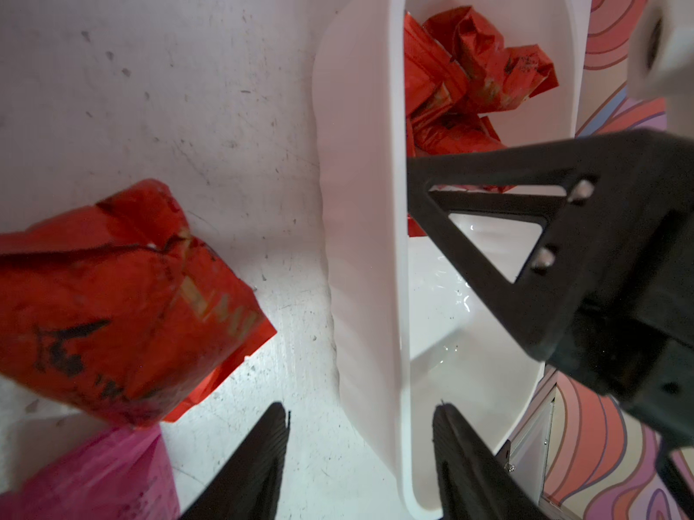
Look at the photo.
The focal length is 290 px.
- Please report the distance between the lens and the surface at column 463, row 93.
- 14.1 cm.
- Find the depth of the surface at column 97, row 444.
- 10.2 cm.
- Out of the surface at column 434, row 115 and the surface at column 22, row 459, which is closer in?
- The surface at column 22, row 459.
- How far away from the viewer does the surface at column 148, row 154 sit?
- 10.4 cm.
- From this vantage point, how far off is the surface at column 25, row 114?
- 8.5 cm.
